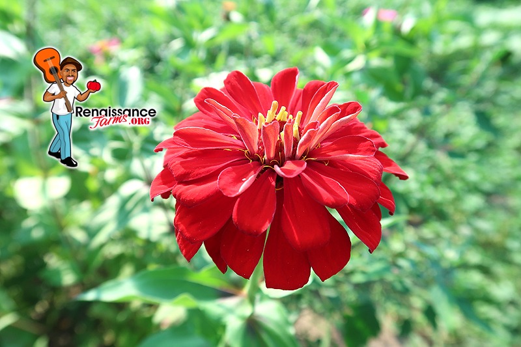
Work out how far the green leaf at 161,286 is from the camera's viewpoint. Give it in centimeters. ~20.6 centimeters
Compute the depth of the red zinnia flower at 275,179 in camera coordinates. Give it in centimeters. ~15.6 centimeters
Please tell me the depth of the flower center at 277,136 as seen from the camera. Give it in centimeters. ~15.5 centimeters
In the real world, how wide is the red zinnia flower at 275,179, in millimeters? ~84 millimeters
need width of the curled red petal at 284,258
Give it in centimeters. ~1.4 centimeters
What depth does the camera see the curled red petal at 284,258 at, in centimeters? ~14.7 centimeters
